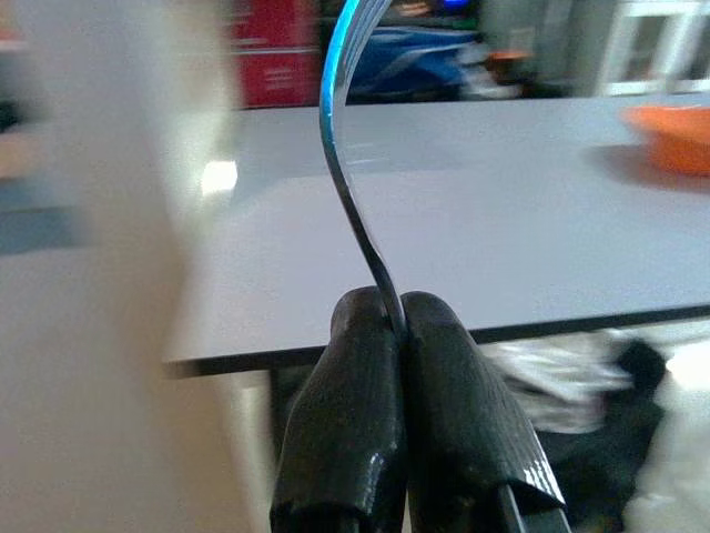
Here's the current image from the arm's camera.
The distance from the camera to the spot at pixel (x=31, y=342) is 43.8 centimeters.
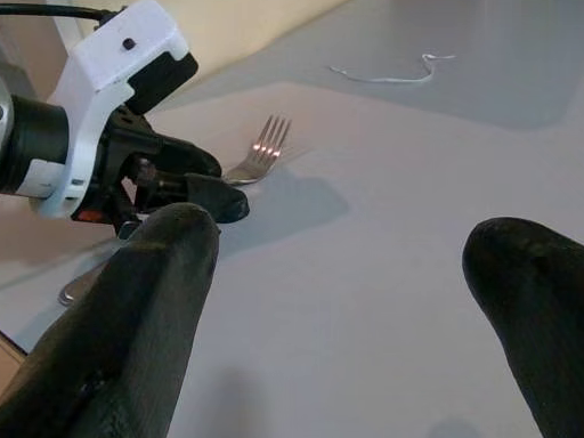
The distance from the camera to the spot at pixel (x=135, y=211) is 25.2 centimeters.
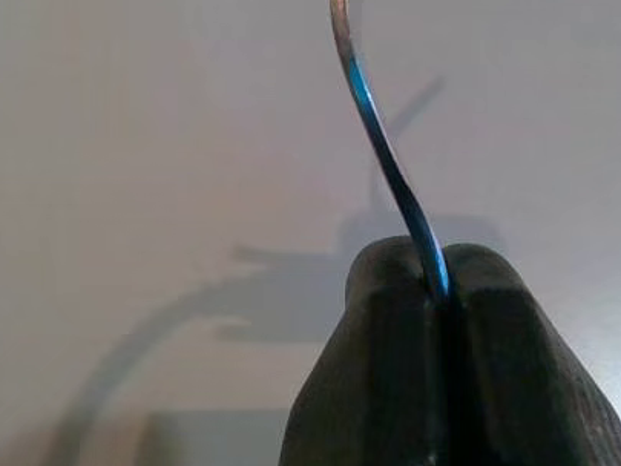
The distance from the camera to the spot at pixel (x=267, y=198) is 17.0 centimeters.
